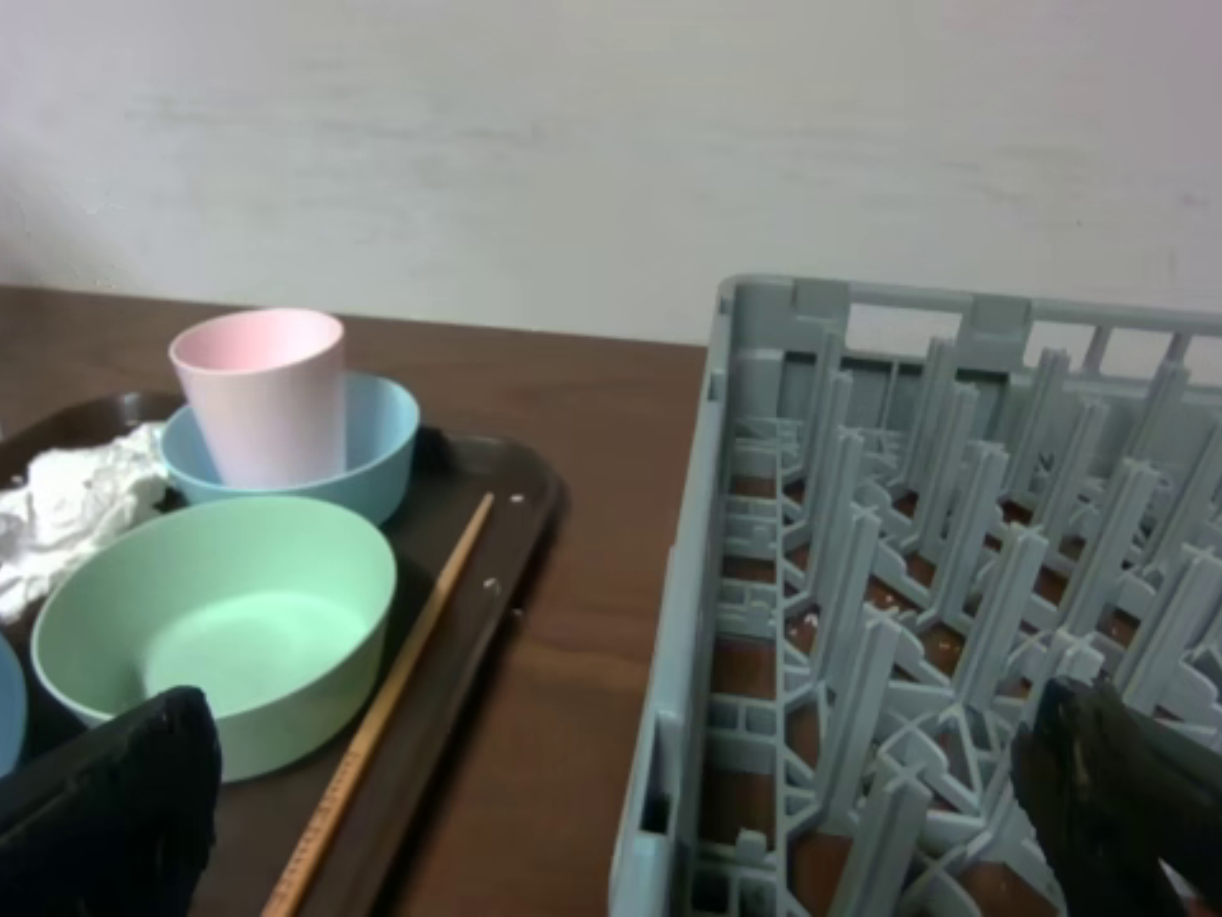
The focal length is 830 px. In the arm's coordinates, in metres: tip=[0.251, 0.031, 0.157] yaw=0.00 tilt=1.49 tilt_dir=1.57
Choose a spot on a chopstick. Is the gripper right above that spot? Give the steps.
Chopstick: at (316, 839)
Spot straight below the gripper: below the image
Error right in the image ~ -0.089 m
Error up in the image ~ 0.098 m
Image right, in the arm's axes = (cos(yaw), sin(yaw)) = (cos(0.00), sin(0.00)) = (1.000, 0.000)
Image up, in the arm's axes = (-sin(yaw), cos(yaw)) = (0.000, 1.000)
Move = error right * image right + error up * image up = -0.089 * (1.000, 0.000) + 0.098 * (0.000, 1.000) = (-0.089, 0.098) m
Target = tip + move = (0.251, 0.031) + (-0.089, 0.098) = (0.162, 0.129) m
Length of the move = sqrt((-0.089)**2 + 0.098**2) = 0.132 m
Lined up (within 0.02 m)? 0.132 >= 0.02, so no
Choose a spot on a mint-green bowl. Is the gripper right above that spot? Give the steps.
Mint-green bowl: at (232, 602)
Spot straight below the gripper: below the image
Error right in the image ~ -0.154 m
Error up in the image ~ 0.199 m
Image right, in the arm's axes = (cos(yaw), sin(yaw)) = (cos(0.00), sin(0.00)) = (1.000, 0.000)
Image up, in the arm's axes = (-sin(yaw), cos(yaw)) = (0.000, 1.000)
Move = error right * image right + error up * image up = -0.154 * (1.000, 0.000) + 0.199 * (0.000, 1.000) = (-0.154, 0.199) m
Target = tip + move = (0.251, 0.031) + (-0.154, 0.199) = (0.097, 0.230) m
Length of the move = sqrt((-0.154)**2 + 0.199**2) = 0.252 m
Lined up (within 0.02 m)? 0.252 >= 0.02, so no
